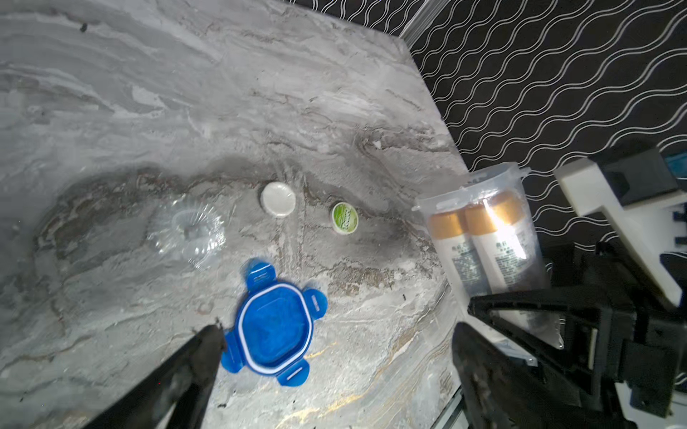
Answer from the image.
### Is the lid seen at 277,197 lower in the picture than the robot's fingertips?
No.

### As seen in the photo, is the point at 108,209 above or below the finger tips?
In the photo, the point at 108,209 is above the finger tips.

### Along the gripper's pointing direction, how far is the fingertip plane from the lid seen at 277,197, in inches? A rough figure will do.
It's 8 in.

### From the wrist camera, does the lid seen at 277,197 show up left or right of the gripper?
Left, as far as I can tell.

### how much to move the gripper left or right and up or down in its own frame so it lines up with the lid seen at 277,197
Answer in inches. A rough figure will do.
Move 3 in left and 2 in down.

